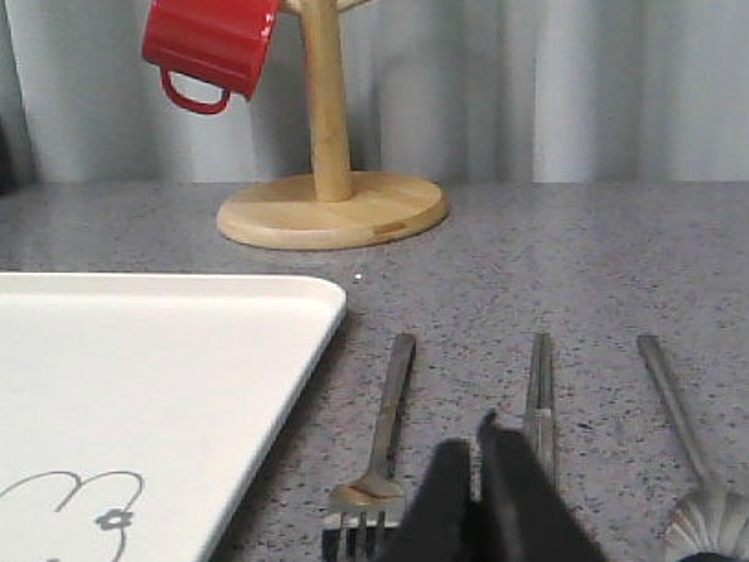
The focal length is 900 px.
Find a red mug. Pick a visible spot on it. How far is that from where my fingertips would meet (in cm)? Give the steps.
Where the fingertips would meet: at (488, 504), depth ≈ 11.7 cm
Red mug: at (210, 17), depth ≈ 51.3 cm
Ahead = object depth - fingertip depth = 51.3 - 11.7 = 39.6 cm
Right of the fingertips ≈ -14.7 cm
Down from the fingertips ≈ -16.6 cm
Total distance = sqrt(ahead^2 + right^2 + down^2) = sqrt(39.6^2 + (-14.7)^2 + (-16.6)^2) = 45.4 cm
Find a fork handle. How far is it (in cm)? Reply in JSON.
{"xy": [387, 428], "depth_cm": 33.8}
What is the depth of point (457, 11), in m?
0.645
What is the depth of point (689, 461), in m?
0.316
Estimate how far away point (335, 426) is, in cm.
34.5
